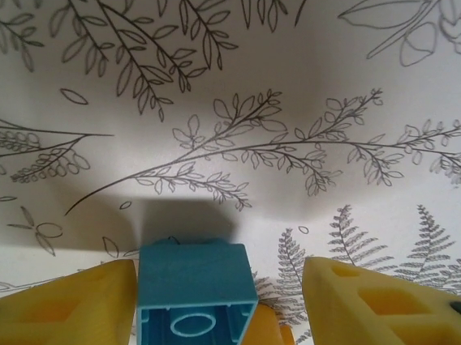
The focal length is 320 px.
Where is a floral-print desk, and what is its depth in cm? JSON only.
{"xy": [291, 83], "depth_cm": 7.3}
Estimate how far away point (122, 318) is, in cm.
8.1
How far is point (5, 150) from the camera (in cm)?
7.3
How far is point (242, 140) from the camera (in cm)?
8.0
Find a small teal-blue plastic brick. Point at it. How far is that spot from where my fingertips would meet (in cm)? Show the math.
Where the fingertips would meet: at (219, 272), depth ≈ 9.4 cm
Small teal-blue plastic brick: at (196, 285), depth ≈ 8.2 cm
Forward = object depth - fingertip depth = 8.2 - 9.4 = -1.2 cm
Right of the fingertips ≈ -0.6 cm
Down from the fingertips ≈ -0.1 cm
Distance = √(forward² + right² + down²) = √((-1.2)² + (-0.6)² + (-0.1)²) = 1.3 cm
